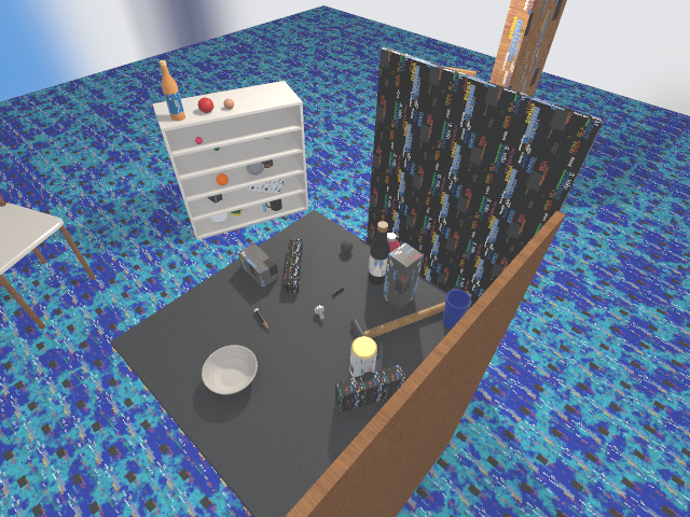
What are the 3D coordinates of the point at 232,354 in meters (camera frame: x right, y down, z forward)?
(-0.307, 0.263, 1.147)

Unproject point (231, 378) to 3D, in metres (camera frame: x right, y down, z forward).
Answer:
(-0.300, 0.317, 1.113)

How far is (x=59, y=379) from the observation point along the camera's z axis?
2.101 metres

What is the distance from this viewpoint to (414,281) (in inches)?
48.81

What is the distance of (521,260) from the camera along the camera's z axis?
837mm

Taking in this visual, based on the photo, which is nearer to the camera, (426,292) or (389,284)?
(389,284)

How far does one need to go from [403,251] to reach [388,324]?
0.217 meters

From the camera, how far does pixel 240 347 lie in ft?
3.739

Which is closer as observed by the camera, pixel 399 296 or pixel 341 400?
pixel 341 400

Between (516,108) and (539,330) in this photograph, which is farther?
(539,330)

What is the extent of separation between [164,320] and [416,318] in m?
0.743

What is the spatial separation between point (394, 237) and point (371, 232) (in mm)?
728

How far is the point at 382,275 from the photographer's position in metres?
1.323

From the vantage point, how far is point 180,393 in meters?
1.086

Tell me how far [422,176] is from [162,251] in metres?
1.871

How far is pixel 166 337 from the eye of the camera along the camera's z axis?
1.202 m

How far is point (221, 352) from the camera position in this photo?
3.732ft
